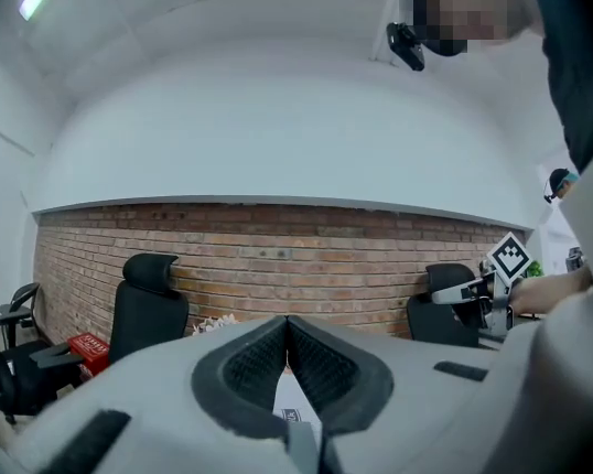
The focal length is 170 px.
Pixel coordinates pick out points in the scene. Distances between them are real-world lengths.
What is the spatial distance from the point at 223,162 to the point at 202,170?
0.104 metres

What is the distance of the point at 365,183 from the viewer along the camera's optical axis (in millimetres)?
691

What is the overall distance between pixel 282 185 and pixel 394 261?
0.662m

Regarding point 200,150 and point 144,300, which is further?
point 200,150

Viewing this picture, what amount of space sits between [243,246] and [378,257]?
26.08 inches

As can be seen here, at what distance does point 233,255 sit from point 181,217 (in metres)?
0.360

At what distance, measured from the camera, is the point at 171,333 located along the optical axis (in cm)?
45.5

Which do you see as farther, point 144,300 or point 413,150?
point 413,150

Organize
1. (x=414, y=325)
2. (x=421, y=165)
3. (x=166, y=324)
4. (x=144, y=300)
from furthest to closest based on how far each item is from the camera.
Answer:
(x=421, y=165) > (x=414, y=325) > (x=144, y=300) > (x=166, y=324)

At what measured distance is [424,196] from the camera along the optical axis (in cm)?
70.6

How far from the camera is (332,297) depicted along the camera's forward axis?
73.7 cm

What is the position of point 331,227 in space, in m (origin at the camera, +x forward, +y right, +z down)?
(0.797, 0.168, -0.045)

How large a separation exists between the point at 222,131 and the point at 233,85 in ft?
1.403

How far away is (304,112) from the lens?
2.457 feet

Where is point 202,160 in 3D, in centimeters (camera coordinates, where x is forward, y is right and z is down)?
(66.6, -43.8, -36.2)

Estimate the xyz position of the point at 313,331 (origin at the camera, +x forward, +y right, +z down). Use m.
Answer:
(0.085, 0.010, 0.052)

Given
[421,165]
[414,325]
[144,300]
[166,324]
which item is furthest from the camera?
[421,165]

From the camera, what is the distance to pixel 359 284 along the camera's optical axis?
29.72 inches

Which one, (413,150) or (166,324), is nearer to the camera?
(166,324)

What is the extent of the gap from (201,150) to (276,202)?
458mm

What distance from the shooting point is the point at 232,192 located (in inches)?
25.45

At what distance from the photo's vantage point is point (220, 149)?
68.1cm

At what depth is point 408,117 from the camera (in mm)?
812
